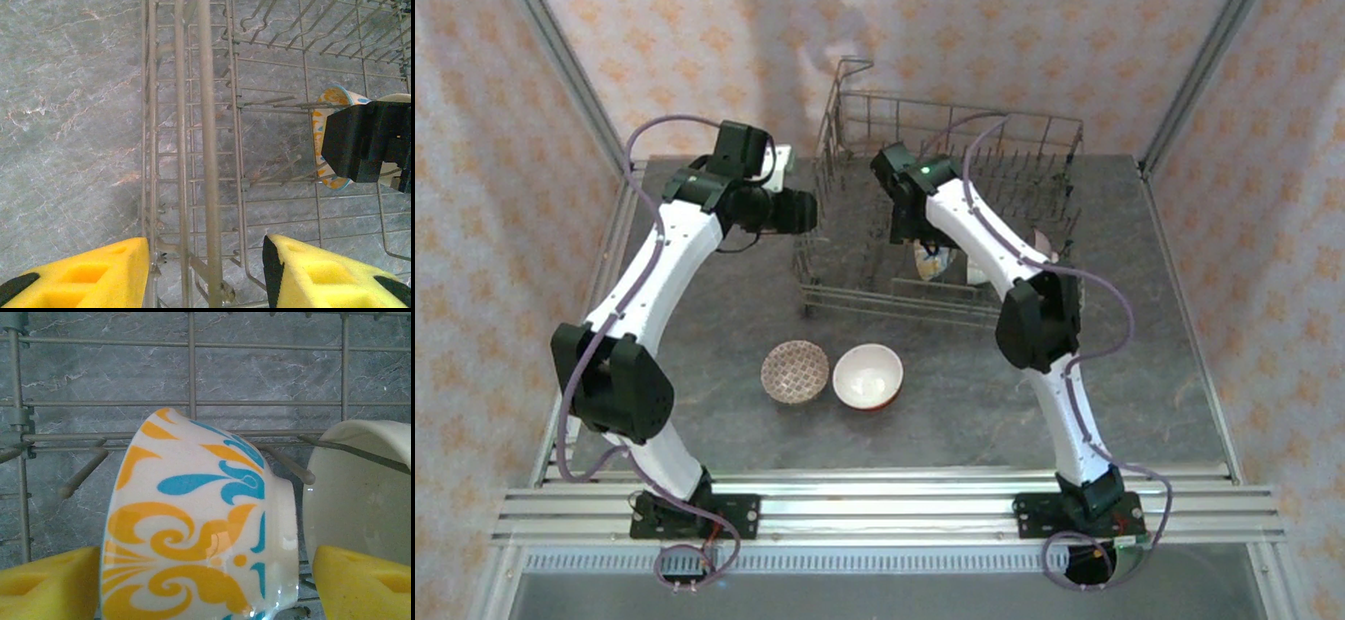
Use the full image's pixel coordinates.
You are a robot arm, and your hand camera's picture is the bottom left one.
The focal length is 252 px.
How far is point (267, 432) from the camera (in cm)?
19.2
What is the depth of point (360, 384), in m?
0.218
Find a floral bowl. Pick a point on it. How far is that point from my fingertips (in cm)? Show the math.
Where the fingertips would meet: at (208, 558), depth ~ 9.3 cm
Floral bowl: at (193, 530), depth ~ 7.4 cm
Ahead = object depth - fingertip depth = 7.4 - 9.3 = -1.9 cm
Right of the fingertips ~ -0.5 cm
Down from the fingertips ~ -1.6 cm
Distance = sqrt(ahead**2 + right**2 + down**2) = sqrt((-1.9)**2 + (-0.5)**2 + (-1.6)**2) = 2.5 cm
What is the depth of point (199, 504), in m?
0.077
